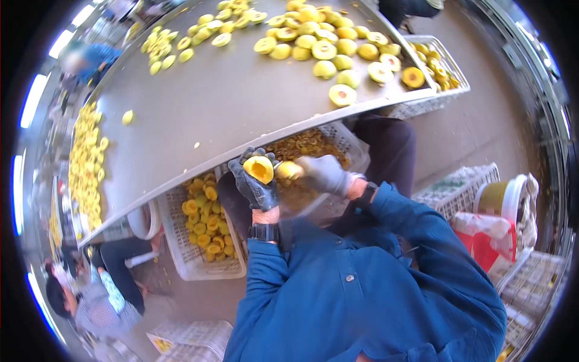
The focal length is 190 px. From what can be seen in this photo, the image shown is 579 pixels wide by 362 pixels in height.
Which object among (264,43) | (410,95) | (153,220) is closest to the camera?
(410,95)

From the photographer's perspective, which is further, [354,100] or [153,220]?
[153,220]

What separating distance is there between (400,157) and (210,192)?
0.745m

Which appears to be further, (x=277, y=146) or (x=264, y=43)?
(x=277, y=146)

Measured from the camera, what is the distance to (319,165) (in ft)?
1.244

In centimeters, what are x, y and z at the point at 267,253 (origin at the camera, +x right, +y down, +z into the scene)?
(-6.1, 13.3, 35.1)

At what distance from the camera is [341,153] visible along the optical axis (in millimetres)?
760

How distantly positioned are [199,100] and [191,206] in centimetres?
49.5

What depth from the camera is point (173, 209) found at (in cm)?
72.1

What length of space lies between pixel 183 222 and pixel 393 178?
35.22 inches

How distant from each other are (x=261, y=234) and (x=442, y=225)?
0.350 metres

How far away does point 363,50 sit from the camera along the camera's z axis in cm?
42.6

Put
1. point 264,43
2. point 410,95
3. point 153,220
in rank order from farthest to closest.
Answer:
point 153,220
point 264,43
point 410,95

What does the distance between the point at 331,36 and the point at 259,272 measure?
2.187 feet

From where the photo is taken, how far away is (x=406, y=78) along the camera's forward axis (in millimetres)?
410

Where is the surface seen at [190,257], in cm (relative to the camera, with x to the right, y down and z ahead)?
(-51.2, 33.6, 72.9)

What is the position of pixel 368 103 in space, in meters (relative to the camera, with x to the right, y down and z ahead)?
(0.172, -0.204, 0.400)

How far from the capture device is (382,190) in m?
0.354

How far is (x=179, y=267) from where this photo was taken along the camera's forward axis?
64.3 centimetres

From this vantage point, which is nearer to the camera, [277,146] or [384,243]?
[384,243]

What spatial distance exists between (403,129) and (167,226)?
3.053 ft

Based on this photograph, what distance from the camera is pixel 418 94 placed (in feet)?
1.249

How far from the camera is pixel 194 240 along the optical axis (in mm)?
781
